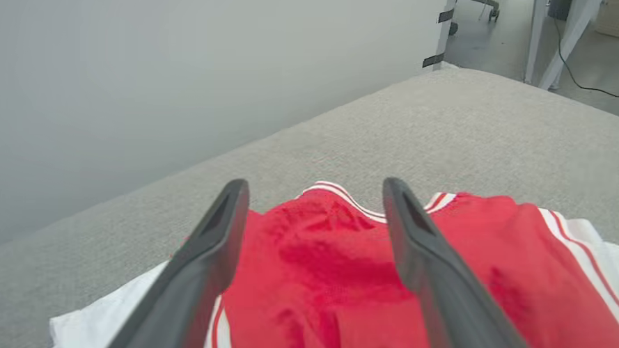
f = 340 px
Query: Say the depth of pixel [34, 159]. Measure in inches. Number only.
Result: 18.1
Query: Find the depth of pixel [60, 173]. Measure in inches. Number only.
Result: 19.2
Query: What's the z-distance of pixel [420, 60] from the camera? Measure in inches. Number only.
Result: 27.9
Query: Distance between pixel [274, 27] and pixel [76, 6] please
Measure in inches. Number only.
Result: 10.2
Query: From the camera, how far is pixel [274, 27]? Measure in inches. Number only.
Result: 20.3
